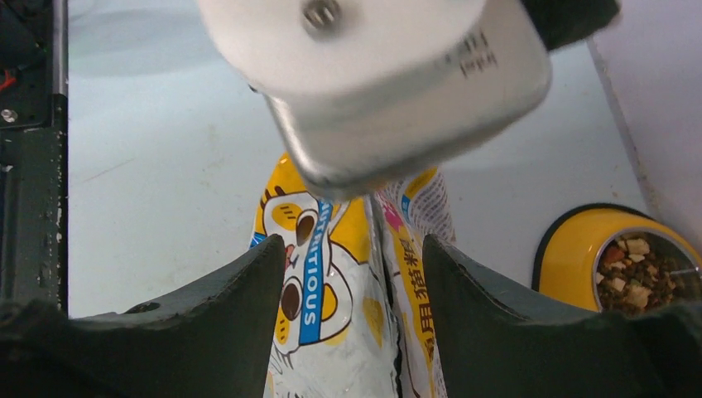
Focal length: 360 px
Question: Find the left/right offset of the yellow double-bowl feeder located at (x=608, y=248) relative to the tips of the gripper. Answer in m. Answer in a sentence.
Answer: Seen from the wrist camera, the yellow double-bowl feeder located at (x=608, y=248) is offset from the fingertips by 0.306 meters to the right.

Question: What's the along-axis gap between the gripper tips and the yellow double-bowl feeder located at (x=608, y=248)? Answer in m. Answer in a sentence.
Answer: The gripper's remaining advance to be level with the yellow double-bowl feeder located at (x=608, y=248) is 0.142 meters.

